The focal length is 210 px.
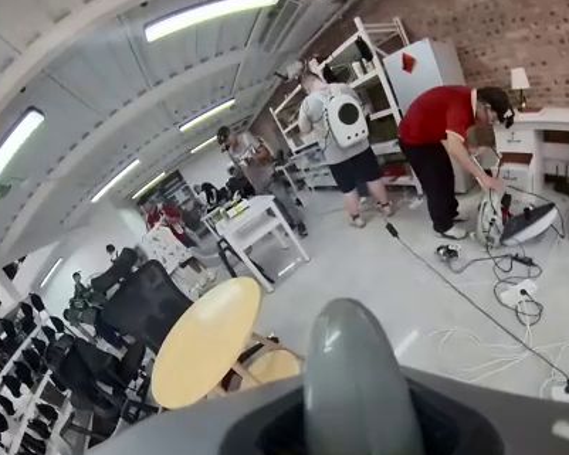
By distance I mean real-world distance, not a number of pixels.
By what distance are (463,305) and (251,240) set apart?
5.866 feet

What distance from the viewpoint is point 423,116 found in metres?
1.050

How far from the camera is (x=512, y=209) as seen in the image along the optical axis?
45.25 inches

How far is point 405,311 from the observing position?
42.19 inches

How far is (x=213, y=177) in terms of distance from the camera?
241.78 inches

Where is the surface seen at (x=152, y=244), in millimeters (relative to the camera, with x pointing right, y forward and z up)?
(-1884, 3006, -186)

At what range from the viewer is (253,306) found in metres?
0.732

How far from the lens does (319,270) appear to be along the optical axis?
1998 millimetres

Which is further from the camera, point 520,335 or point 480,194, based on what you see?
point 480,194

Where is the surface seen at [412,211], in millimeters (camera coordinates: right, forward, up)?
(1281, 1941, 200)

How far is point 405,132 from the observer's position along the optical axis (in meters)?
1.208

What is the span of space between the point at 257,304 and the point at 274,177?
2.254 m

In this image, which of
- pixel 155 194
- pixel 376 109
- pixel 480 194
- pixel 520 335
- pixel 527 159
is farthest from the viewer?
pixel 155 194

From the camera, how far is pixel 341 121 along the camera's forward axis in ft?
5.353

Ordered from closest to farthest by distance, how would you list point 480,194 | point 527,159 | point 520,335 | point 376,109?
point 520,335
point 527,159
point 480,194
point 376,109

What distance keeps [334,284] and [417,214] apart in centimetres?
109.8

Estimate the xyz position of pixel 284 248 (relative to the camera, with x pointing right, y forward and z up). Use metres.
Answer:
(-0.005, 2.894, -0.280)

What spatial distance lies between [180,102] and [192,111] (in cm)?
67.6

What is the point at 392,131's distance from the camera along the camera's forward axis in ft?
7.367

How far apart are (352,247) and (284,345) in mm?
1123

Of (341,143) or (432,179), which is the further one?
(341,143)

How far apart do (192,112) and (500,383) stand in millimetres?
5921

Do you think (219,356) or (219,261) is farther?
(219,261)
